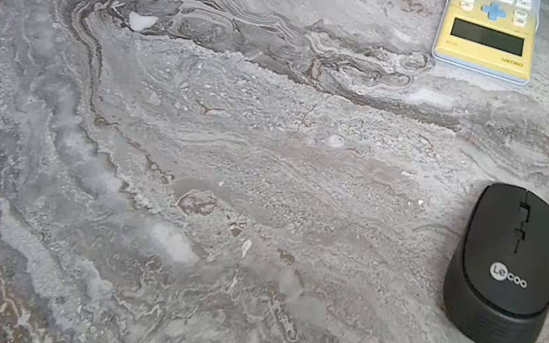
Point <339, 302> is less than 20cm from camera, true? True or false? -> False.
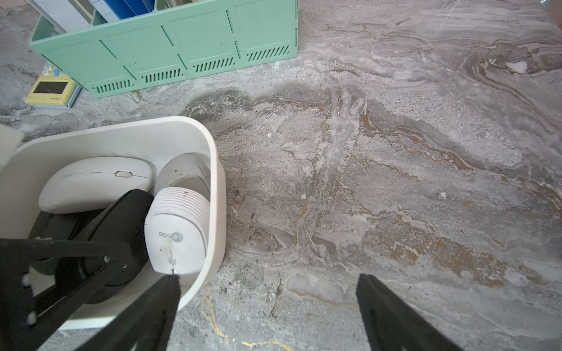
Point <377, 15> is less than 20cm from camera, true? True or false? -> False.
